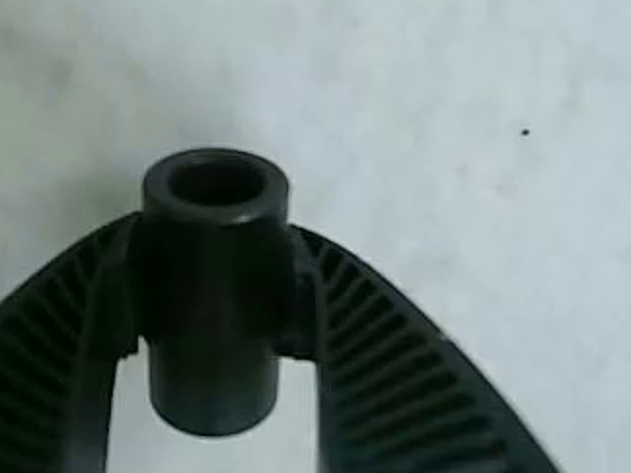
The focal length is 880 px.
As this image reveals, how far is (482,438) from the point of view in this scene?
0.09 meters

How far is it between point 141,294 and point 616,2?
90 mm

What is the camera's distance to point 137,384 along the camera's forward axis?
0.15m

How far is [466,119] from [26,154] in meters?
0.07

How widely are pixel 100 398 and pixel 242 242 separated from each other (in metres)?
0.03

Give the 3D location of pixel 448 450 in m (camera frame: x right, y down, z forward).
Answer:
(0.013, 0.021, 0.091)

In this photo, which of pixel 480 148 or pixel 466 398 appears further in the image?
pixel 480 148

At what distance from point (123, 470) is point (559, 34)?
0.343 ft

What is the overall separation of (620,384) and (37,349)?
10.9 cm

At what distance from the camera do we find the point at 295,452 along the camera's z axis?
163 mm

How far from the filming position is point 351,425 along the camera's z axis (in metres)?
0.09

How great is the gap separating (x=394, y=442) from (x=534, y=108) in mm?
76

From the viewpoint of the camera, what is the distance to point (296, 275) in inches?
4.71

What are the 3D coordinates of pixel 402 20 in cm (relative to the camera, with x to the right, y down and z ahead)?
(1.4, -3.5, 13.9)

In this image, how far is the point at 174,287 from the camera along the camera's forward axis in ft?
0.39

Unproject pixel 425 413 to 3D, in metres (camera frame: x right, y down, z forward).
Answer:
(0.011, 0.018, 0.096)

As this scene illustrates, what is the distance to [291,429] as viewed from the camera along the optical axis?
16.1 cm

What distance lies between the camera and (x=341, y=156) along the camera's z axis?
143mm

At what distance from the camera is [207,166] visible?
0.416ft

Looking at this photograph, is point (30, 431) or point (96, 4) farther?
point (96, 4)

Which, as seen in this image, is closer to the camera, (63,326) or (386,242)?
(63,326)
